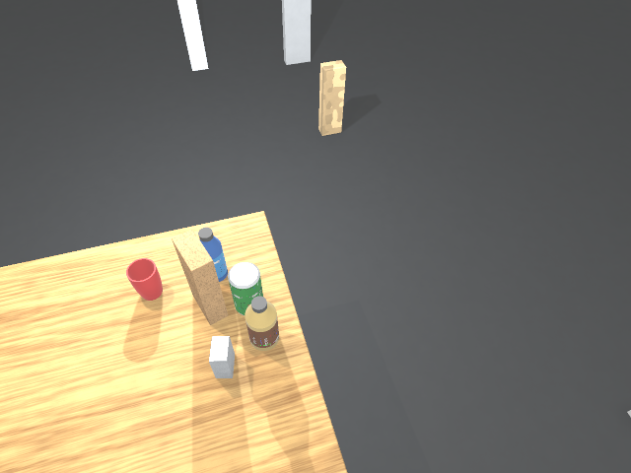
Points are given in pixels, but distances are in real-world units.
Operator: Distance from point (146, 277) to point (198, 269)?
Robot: 27cm
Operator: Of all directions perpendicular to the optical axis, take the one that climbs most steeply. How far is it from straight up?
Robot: 51°
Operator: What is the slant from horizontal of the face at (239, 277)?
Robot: 0°
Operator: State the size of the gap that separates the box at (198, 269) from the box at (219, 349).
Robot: 7cm
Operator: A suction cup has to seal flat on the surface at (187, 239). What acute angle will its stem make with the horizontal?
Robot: 90°
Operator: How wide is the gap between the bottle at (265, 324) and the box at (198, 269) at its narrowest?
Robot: 7cm
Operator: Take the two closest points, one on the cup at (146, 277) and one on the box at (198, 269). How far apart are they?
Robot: 6cm
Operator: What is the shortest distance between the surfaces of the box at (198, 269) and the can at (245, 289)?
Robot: 2cm
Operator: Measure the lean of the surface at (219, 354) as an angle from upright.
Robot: 90°
